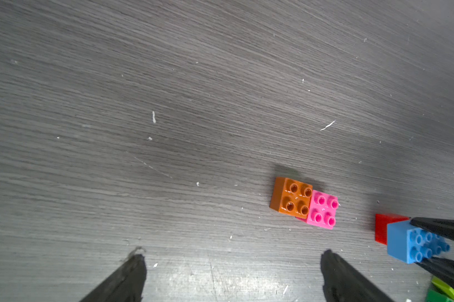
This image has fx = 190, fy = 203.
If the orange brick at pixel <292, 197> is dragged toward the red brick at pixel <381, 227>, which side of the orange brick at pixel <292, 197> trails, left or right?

left

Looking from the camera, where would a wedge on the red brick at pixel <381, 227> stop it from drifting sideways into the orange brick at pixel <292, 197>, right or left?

left

